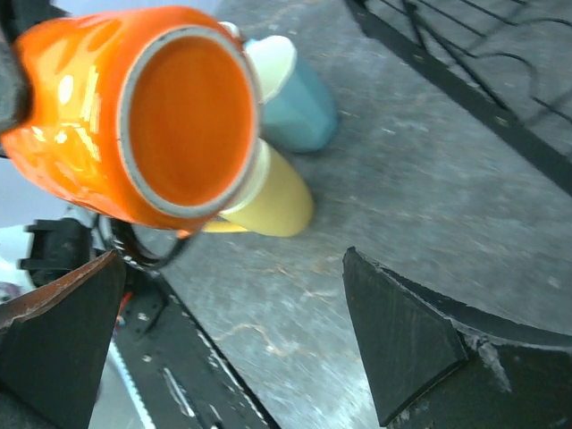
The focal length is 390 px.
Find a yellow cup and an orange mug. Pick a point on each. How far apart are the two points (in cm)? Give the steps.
Yellow cup: at (271, 207), depth ≈ 34.7 cm
Orange mug: at (131, 142), depth ≈ 12.3 cm
Difference across the image ≈ 6.6 cm
Depth difference = 34.7 - 12.3 = 22.4 cm
Total distance = √(difference across the image² + depth difference²) = √(6.6² + 22.4²) = 23.4 cm
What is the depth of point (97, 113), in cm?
11.8
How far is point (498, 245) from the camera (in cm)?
28.8
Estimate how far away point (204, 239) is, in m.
0.499
